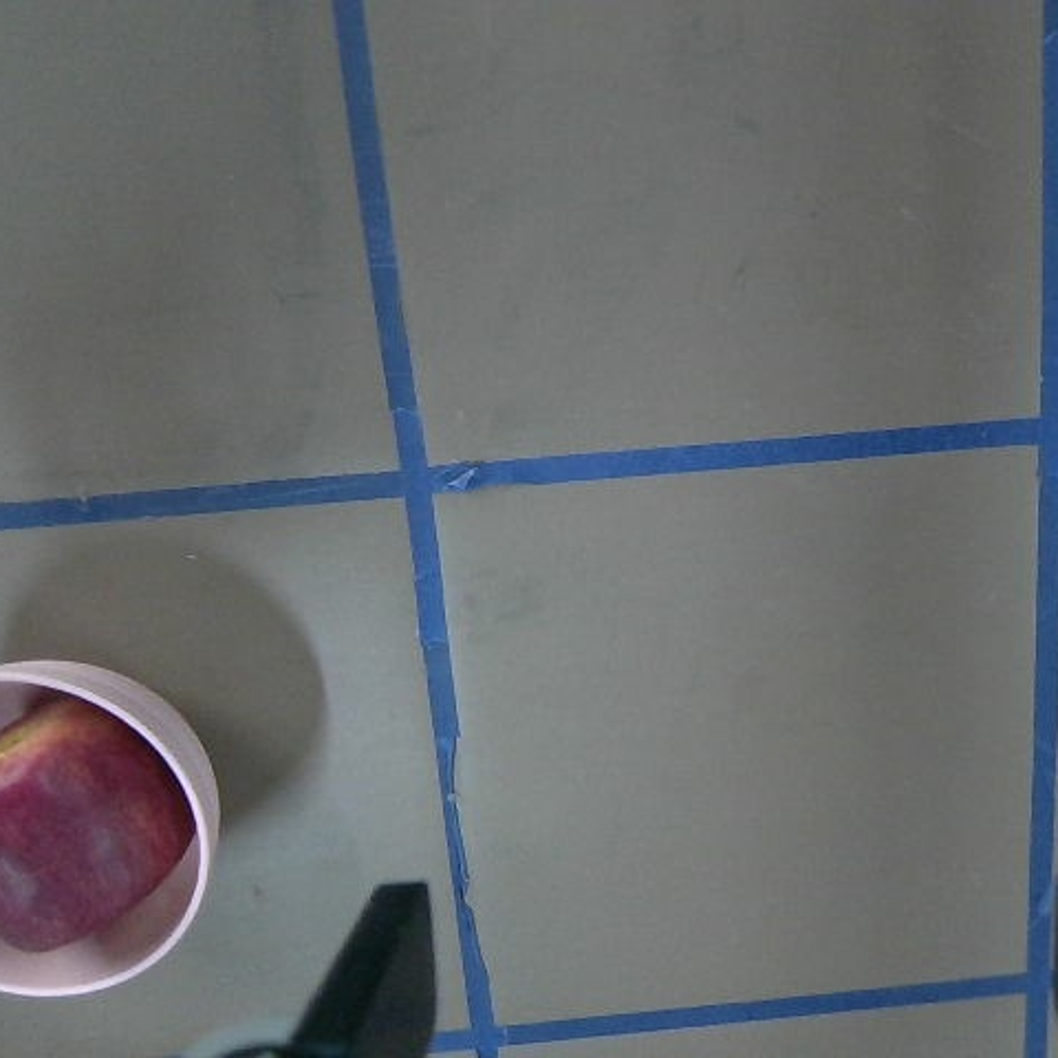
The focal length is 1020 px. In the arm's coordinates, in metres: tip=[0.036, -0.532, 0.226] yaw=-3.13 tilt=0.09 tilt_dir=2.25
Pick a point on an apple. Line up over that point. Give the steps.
Apple: at (71, 816)
Where the gripper would land: (662, 580)
Error right in the image ≈ -0.192 m
Error up in the image ≈ -0.056 m
Image right, in the arm's axes = (cos(yaw), sin(yaw)) = (cos(-3.13), sin(-3.13)) = (-1.000, -0.012)
Image up, in the arm's axes = (-sin(yaw), cos(yaw)) = (0.012, -1.000)
Move = error right × image right + error up × image up = -0.192 × (-1.000, -0.012) + (-0.056) × (0.012, -1.000) = (0.191, 0.058) m
Target = tip + move = (0.036, -0.532) + (0.191, 0.058) = (0.227, -0.474) m
Length of the move = √(0.191² + 0.058²) = 0.200 m
Lined up to begin with (within 0.02 m)? 0.200 ≥ 0.02, so no
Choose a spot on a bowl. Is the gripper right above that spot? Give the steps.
Bowl: at (175, 909)
Where the gripper would land: (662, 580)
Error right in the image ≈ -0.172 m
Error up in the image ≈ -0.099 m
Image right, in the arm's axes = (cos(yaw), sin(yaw)) = (cos(-3.13), sin(-3.13)) = (-1.000, -0.012)
Image up, in the arm's axes = (-sin(yaw), cos(yaw)) = (0.012, -1.000)
Move = error right × image right + error up × image up = -0.172 × (-1.000, -0.012) + (-0.099) × (0.012, -1.000) = (0.171, 0.101) m
Target = tip + move = (0.036, -0.532) + (0.171, 0.101) = (0.207, -0.431) m
Length of the move = √(0.171² + 0.101²) = 0.199 m
Lined up (within 0.02 m)? 0.199 ≥ 0.02, so no
